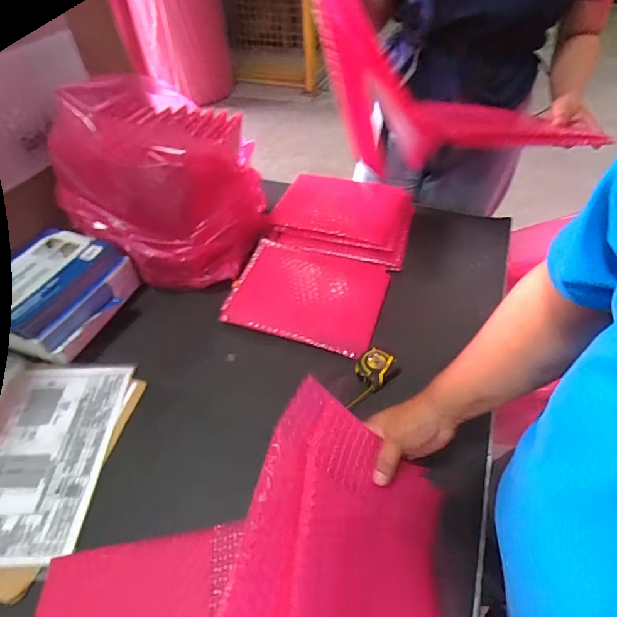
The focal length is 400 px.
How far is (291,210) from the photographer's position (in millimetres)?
958

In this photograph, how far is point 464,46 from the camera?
0.681 metres

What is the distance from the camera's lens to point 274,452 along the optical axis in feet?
1.224

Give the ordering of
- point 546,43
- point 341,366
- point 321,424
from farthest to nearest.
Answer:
point 546,43
point 341,366
point 321,424

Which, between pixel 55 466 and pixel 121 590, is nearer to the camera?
pixel 121 590

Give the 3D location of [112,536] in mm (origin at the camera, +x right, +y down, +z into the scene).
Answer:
(-237, 276, 483)

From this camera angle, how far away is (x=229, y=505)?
50.8 centimetres

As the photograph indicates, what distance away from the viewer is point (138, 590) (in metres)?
0.443

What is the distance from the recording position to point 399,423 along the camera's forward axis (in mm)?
427

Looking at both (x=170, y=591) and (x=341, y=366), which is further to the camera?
(x=341, y=366)

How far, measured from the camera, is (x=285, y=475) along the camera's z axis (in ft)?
1.190

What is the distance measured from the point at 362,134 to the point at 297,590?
31.01 inches

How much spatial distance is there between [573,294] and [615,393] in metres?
0.104

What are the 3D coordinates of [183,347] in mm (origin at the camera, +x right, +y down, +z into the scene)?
(-214, 66, 683)

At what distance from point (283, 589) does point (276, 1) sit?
2.893m

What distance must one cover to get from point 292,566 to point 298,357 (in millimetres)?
346

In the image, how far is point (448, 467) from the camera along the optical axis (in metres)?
0.511

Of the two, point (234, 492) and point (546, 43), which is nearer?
point (234, 492)

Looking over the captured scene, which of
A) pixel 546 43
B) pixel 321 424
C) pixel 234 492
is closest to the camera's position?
pixel 321 424

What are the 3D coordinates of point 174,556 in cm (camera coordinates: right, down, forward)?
(-15.7, 29.2, 46.9)

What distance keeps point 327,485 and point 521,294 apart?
259 mm

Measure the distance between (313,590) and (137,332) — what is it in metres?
0.529

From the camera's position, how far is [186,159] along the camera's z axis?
1.970 feet
